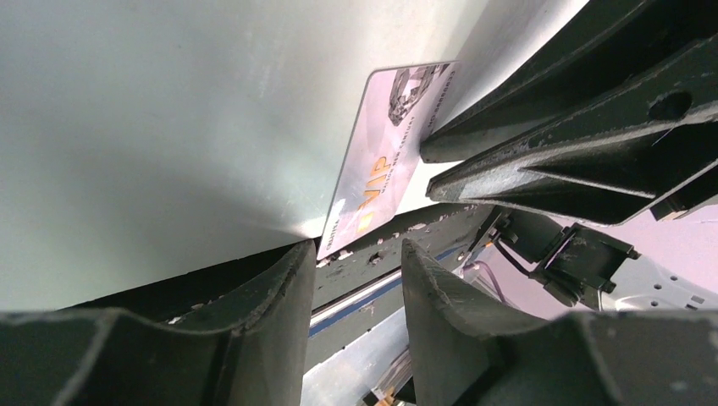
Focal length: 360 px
Which of the two, the whitish VIP credit card seen at (381, 161) or pixel (193, 164), is further from the camera? Use a full sentence. Answer: Checking the whitish VIP credit card seen at (381, 161) against pixel (193, 164), the farther from the camera turns out to be the whitish VIP credit card seen at (381, 161).
Is pixel (493, 175) or is pixel (283, 76) the farther one from the camera? Use a full sentence. Answer: Between pixel (493, 175) and pixel (283, 76), the greater distance from the camera belongs to pixel (493, 175).
Does pixel (662, 54) or pixel (253, 288) sit farther from the camera? Use a full sentence. Answer: Of pixel (662, 54) and pixel (253, 288), the more distant from the viewpoint is pixel (662, 54).
Quick one: depth of pixel (381, 228)? (Unit: cm) Use a full sentence. Answer: Measured from the camera, pixel (381, 228) is 19.4 centimeters away.
